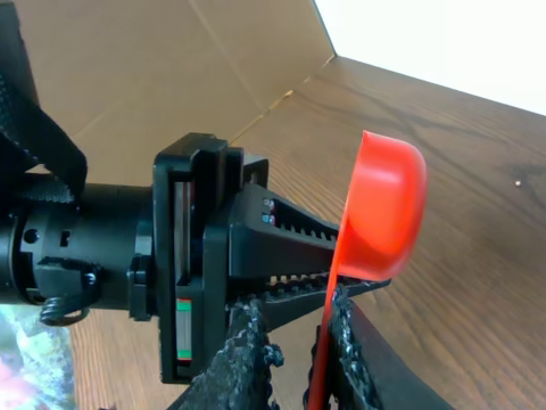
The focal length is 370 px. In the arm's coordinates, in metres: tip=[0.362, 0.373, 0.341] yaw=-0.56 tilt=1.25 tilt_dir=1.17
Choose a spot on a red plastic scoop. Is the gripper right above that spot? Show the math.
Red plastic scoop: pixel (387, 189)
Going straight down, the gripper lands: below the image
Offset right in the image ~ 0.032 m
Offset up in the image ~ 0.059 m
Image right, in the arm's axes = (cos(yaw), sin(yaw)) = (cos(-0.56), sin(-0.56)) = (0.847, -0.531)
Image up, in the arm's axes = (-sin(yaw), cos(yaw)) = (0.531, 0.847)
Move = offset right * image right + offset up * image up = 0.032 * (0.847, -0.531) + 0.059 * (0.531, 0.847) = (0.058, 0.033) m
New position = tip + move = (0.362, 0.373) + (0.058, 0.033) = (0.420, 0.406) m
Distance to move = sqrt(0.058**2 + 0.033**2) = 0.067 m
Lined up (within 0.02 m)? 0.067 >= 0.02, so no
